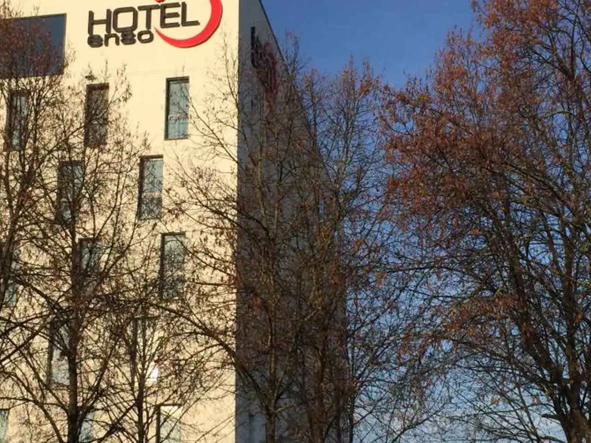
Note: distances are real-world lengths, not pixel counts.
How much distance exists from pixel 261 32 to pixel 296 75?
2135 centimetres

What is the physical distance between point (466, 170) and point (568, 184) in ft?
7.12

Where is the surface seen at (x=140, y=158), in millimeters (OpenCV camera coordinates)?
(-3600, -1459, 23656)

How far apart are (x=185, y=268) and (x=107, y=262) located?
2.07m

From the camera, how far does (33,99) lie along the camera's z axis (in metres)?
19.4

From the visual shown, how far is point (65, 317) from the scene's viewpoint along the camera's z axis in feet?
63.0

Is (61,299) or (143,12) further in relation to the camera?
(143,12)

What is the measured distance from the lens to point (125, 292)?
19673mm

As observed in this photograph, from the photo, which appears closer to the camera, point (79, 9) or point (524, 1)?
point (524, 1)

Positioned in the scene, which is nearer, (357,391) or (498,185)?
(498,185)

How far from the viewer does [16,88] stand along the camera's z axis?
1952cm

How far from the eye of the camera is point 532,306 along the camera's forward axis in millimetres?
15602

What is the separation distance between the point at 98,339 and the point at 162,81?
56.1ft

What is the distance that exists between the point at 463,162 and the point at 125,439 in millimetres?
18357

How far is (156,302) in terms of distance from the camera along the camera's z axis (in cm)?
1868

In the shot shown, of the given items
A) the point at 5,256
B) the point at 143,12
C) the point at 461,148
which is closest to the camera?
the point at 461,148

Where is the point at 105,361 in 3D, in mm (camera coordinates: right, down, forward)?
(-3895, 2877, 20712)

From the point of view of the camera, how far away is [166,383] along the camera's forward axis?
865 inches

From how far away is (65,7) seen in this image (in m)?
38.3

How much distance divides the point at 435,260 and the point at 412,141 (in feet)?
6.09

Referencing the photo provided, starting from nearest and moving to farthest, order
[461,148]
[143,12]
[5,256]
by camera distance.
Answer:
[461,148], [5,256], [143,12]

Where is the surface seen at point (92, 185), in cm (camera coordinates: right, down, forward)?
(-413, -74, 2058)

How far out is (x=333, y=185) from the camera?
20.4 meters
